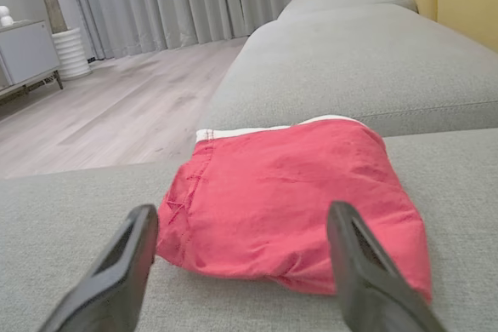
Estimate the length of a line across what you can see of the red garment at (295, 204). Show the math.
Actual size ≈ 16.3 cm
Edges: (164, 198), (417, 210)
Size in the image = √((417 − 164)² + (210 − 198)²) = 253 px
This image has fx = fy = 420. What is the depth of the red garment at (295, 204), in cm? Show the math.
Distance from the camera = focal length × actual size / size in the image = 420 × 16.3 / 253 = 27.1 cm
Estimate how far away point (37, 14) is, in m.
3.311
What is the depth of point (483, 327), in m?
0.202
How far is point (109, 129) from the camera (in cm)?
195.6
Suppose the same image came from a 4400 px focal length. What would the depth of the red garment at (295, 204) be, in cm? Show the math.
Distance from the camera = focal length × actual size / size in the image = 4400 × 16.3 / 253 = 283.5 cm
